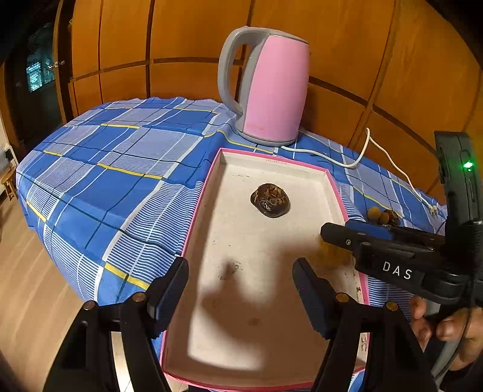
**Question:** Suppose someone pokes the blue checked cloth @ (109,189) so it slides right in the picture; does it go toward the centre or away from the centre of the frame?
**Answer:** toward the centre

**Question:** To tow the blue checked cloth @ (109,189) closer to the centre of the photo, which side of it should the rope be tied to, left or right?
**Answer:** right

